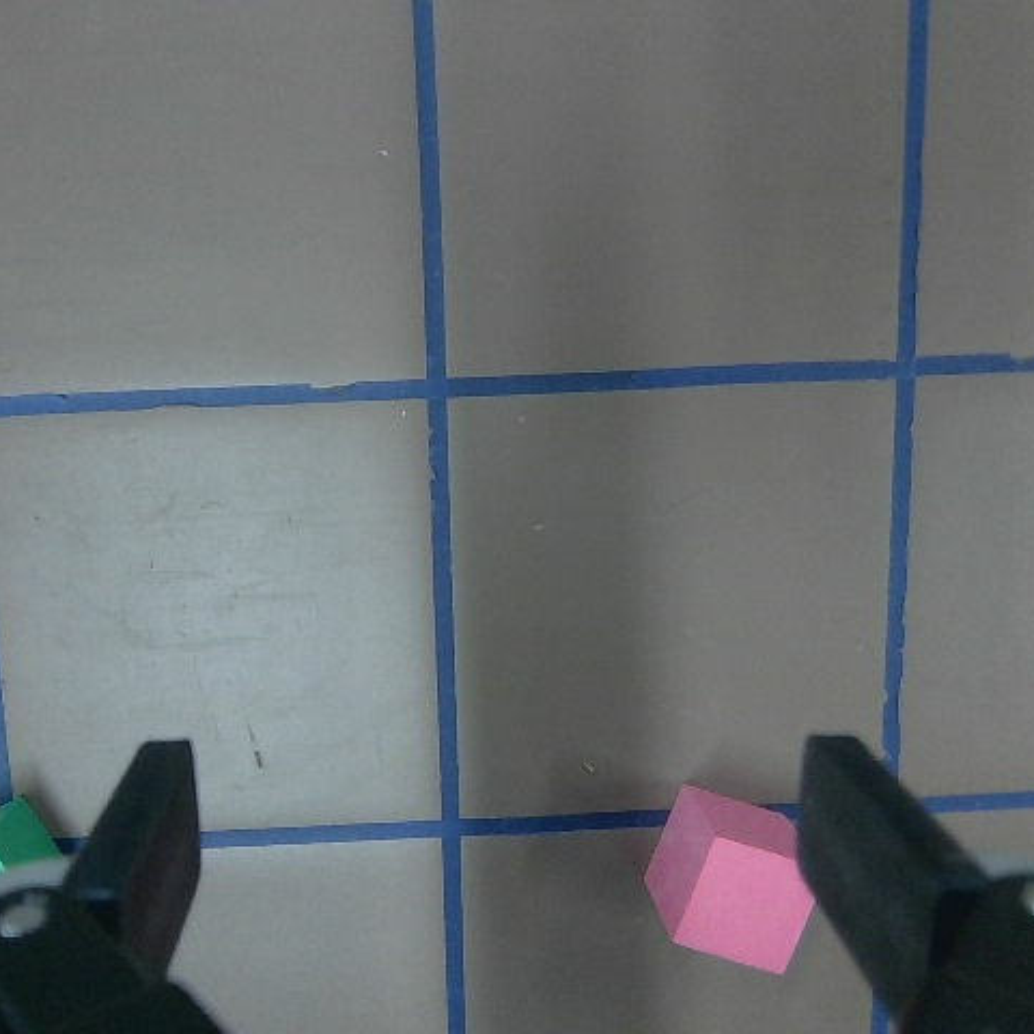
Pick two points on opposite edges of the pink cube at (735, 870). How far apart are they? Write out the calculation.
Real span ~ 8.0 cm
Edges: (707, 955), (757, 806)
Apparent span = sqrt((757 - 707)**2 + (955 - 806)**2) = 157 px
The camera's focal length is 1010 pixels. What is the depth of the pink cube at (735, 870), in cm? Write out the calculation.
Depth = focal length * real span / apparent span = 1010 * 8.0 / 157 = 51.5 cm
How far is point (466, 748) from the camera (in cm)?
53.9
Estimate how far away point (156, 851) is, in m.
0.124
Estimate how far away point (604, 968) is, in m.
0.559
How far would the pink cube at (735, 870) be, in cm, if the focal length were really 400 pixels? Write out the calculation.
Depth = focal length * real span / apparent span = 400 * 8.0 / 157 = 20.4 cm
